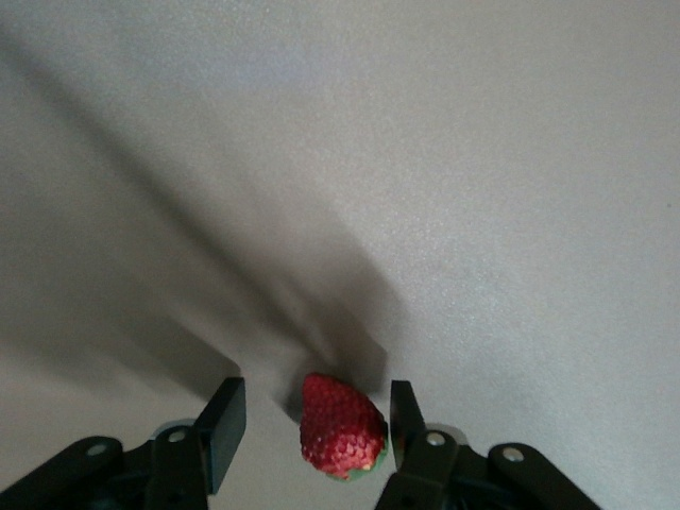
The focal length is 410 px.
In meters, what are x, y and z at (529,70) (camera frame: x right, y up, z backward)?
(0.060, 0.061, -0.133)

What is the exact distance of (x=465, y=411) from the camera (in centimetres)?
16.9

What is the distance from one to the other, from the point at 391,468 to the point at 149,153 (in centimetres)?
15.2

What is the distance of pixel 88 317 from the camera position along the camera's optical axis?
14.0 centimetres

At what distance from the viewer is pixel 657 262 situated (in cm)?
15.8

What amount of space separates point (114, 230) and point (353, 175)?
3.14 inches

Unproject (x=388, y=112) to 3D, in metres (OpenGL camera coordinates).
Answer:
(0.014, 0.047, -0.132)

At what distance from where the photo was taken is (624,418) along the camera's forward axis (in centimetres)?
17.9

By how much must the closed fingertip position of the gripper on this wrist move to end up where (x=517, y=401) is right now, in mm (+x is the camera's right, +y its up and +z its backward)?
(83, 3, -6)

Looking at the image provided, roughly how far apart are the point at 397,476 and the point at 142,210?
108mm

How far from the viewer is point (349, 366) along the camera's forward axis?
0.157 m

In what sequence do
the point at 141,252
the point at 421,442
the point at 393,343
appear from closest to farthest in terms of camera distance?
the point at 421,442
the point at 141,252
the point at 393,343

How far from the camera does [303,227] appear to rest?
0.457 ft

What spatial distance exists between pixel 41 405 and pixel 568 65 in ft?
0.711

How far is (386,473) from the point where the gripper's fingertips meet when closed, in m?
0.041

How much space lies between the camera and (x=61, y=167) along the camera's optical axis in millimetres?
125

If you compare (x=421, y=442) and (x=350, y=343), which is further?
(x=350, y=343)

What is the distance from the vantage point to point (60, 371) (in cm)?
14.4

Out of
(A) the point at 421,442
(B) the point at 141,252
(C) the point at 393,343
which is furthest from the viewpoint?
(C) the point at 393,343

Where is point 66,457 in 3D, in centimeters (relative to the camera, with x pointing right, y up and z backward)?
(-7.0, -5.0, -10.3)

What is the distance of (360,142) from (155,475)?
10.7 centimetres

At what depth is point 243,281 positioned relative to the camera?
14.2 centimetres

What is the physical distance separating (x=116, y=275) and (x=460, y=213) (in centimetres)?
11.9

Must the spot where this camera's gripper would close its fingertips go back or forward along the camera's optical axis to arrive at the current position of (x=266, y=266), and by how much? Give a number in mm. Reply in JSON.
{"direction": "back", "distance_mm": 23}

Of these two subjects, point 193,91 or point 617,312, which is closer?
point 193,91

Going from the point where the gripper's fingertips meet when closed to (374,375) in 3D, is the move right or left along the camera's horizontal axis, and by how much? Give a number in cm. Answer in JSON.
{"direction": "right", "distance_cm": 2.2}
